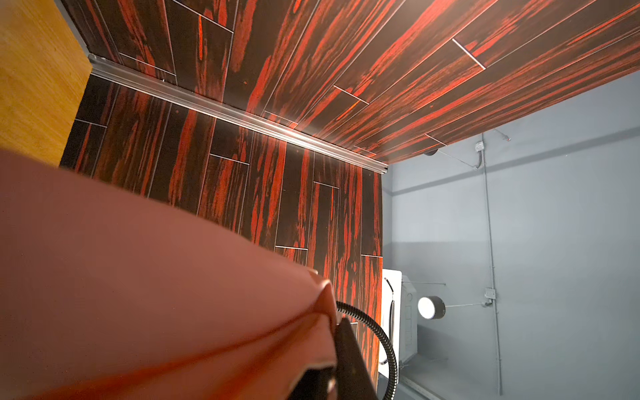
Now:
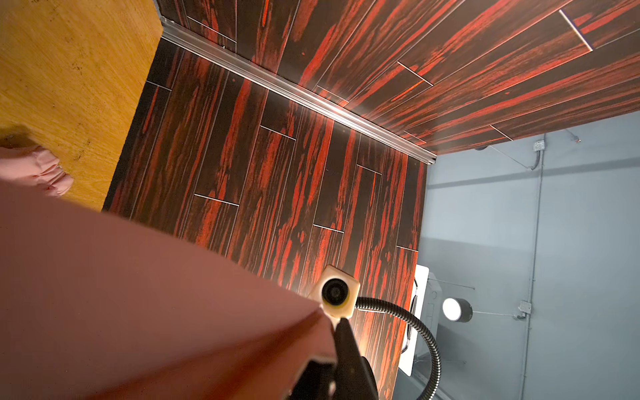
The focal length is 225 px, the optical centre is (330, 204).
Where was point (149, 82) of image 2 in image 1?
[80, 120]
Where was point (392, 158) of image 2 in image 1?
[347, 172]
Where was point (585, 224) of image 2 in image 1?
[525, 210]
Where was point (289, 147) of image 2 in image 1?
[243, 172]
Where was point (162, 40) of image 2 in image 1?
[93, 77]
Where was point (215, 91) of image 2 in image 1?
[158, 124]
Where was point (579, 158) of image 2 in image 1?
[512, 154]
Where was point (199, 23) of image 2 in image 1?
[133, 58]
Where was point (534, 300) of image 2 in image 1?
[497, 285]
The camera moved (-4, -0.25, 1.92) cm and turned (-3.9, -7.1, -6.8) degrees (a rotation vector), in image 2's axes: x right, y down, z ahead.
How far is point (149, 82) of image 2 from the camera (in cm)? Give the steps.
In image 1: (80, 120)
Lens distortion: small, but non-square pixels can throw off triangulation
Depth: about 55.2 cm
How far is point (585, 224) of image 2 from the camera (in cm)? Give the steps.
In image 1: (525, 210)
Lens distortion: small
Corrected for the turn = (525, 210) rotated by (3.9, 7.1, 6.8) degrees = (578, 222)
Parallax in x = 578 - 585 = -7 px, too small to triangulate
Depth: about 192.4 cm
